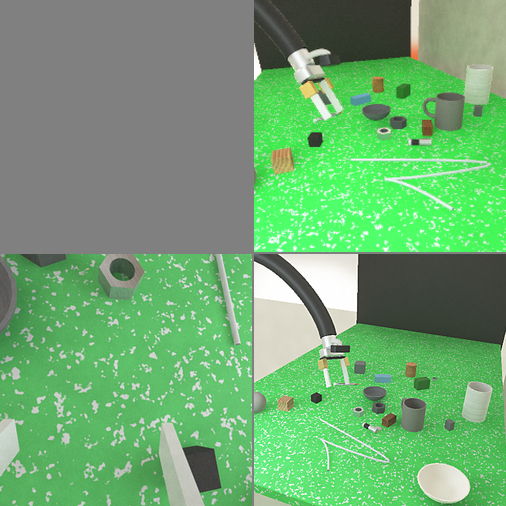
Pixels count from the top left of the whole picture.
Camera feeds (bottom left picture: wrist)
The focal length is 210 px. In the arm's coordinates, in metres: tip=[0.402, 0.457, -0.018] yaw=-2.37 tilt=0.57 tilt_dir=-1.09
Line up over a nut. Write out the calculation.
Nut: pixel (124, 267)
Going straight down, the gripper lands at: (87, 432)
Error right in the picture ~ 0.022 m
Error up in the picture ~ 0.137 m
Picture right, in the arm's axes = (cos(yaw), sin(yaw)) = (cos(-2.37), sin(-2.37)) = (-0.717, -0.697)
Picture up, in the arm's axes = (-sin(yaw), cos(yaw)) = (0.697, -0.717)
Move = error right * picture right + error up * picture up = 0.022 * (-0.717, -0.697) + 0.137 * (0.697, -0.717) = (0.080, -0.114) m
Target = tip + move = (0.402, 0.457) + (0.080, -0.114) = (0.482, 0.343) m
Length of the move = sqrt(0.080**2 + (-0.114)**2) = 0.139 m
Lined up to begin with (within 0.02 m)? 0.139 >= 0.02, so no
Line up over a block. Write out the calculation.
Block: pixel (203, 467)
Going straight down, the gripper lands at: (87, 432)
Error right in the picture ~ 0.076 m
Error up in the picture ~ -0.021 m
Picture right, in the arm's axes = (cos(yaw), sin(yaw)) = (cos(-2.37), sin(-2.37)) = (-0.717, -0.697)
Picture up, in the arm's axes = (-sin(yaw), cos(yaw)) = (0.697, -0.717)
Move = error right * picture right + error up * picture up = 0.076 * (-0.717, -0.697) + (-0.021) * (0.697, -0.717) = (-0.069, -0.038) m
Target = tip + move = (0.402, 0.457) + (-0.069, -0.038) = (0.333, 0.419) m
Length of the move = sqrt((-0.069)**2 + (-0.038)**2) = 0.079 m
Lined up to begin with (within 0.02 m)? 0.079 >= 0.02, so no
